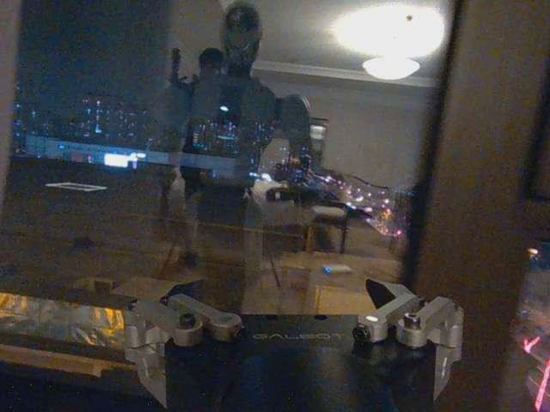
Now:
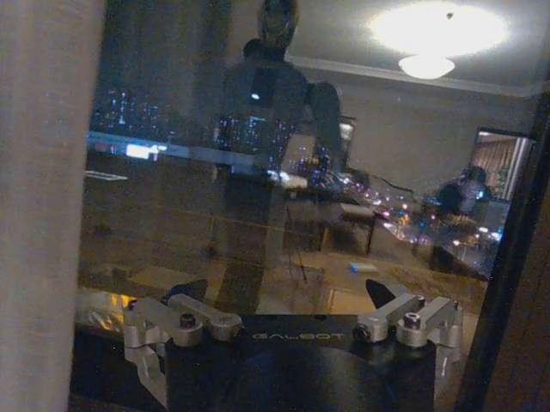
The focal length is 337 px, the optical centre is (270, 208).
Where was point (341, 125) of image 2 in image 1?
[313, 127]
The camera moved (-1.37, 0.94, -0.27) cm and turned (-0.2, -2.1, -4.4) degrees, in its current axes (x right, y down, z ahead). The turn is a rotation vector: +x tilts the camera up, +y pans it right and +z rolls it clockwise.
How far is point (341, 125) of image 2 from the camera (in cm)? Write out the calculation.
In image 1: (313, 127)
Lens distortion: small
With the camera's turn undone = (313, 127) rotated by (0.2, 2.1, 4.4) degrees = (332, 129)
Shift in x = 332 - 341 = -9 px, too small to triangulate
Estimated depth ~ 50.3 cm
